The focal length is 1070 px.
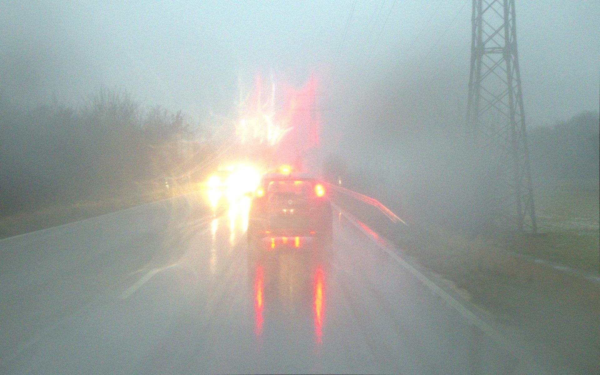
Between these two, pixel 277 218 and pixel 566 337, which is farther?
pixel 277 218

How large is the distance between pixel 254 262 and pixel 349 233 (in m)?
1.80

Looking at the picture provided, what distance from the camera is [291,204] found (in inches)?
773

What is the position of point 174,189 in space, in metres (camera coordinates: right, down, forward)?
(-6.74, 0.34, 58.52)

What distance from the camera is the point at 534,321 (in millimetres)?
10788

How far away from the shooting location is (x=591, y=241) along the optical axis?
842 centimetres

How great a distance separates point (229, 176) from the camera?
243 ft

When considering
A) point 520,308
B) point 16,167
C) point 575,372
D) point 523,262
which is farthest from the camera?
point 16,167

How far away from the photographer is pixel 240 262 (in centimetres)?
1950

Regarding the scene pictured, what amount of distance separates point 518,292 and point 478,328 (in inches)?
95.9

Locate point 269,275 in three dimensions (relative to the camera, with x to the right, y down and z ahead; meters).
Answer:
(-0.51, 1.66, 19.55)

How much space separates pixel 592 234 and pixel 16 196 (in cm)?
3236

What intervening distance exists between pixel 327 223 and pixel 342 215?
0.32 meters

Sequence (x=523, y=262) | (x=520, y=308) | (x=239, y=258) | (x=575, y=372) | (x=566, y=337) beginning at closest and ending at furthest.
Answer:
(x=575, y=372) < (x=566, y=337) < (x=520, y=308) < (x=523, y=262) < (x=239, y=258)

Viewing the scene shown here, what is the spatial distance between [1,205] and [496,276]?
983 inches

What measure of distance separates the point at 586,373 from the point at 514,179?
21.2 metres

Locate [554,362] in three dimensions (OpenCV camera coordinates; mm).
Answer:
(2093, 1447, 8723)

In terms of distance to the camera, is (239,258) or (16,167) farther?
(16,167)

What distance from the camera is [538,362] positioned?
8734 mm

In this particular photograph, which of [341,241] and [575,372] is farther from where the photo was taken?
[341,241]

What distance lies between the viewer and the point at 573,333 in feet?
31.5

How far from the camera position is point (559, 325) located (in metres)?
9.32

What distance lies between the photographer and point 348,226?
64.6 feet
